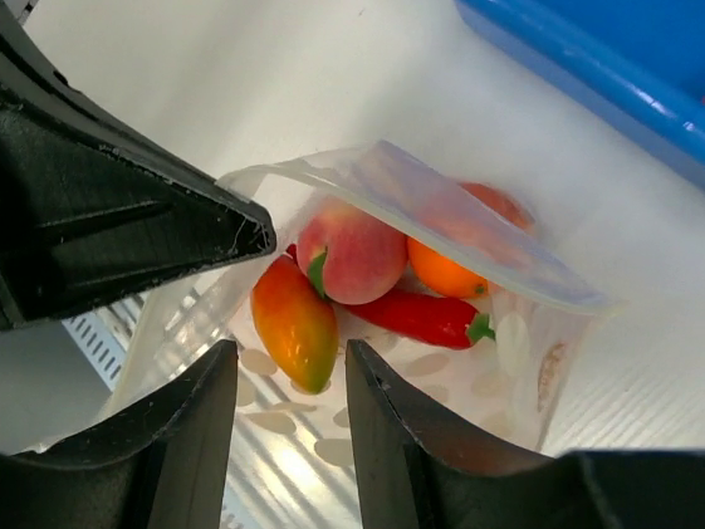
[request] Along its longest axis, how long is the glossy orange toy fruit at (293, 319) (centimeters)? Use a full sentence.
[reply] The physical length of the glossy orange toy fruit at (293, 319) comes to roughly 8.0 centimetres.
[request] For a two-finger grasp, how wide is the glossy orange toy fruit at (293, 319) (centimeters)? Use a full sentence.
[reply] The width across the glossy orange toy fruit at (293, 319) works out to 5.3 centimetres.
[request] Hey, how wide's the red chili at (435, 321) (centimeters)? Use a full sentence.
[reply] For the red chili at (435, 321), the width is 3.0 centimetres.
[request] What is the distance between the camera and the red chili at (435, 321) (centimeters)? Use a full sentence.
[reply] From the lens, the red chili at (435, 321) is about 32.4 centimetres away.
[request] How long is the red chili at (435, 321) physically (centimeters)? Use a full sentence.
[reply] Tip to tip, the red chili at (435, 321) measures about 8.8 centimetres.
